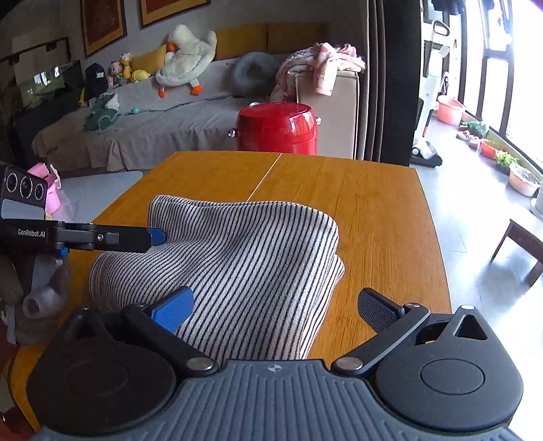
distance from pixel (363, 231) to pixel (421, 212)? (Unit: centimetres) 10.7 cm
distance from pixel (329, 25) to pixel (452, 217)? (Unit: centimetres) 139.4 cm
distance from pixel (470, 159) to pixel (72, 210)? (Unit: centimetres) 274.2 cm
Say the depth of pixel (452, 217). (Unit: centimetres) 112.3 cm
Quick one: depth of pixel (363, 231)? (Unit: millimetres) 298 mm
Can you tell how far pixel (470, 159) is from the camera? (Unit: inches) 67.9 in
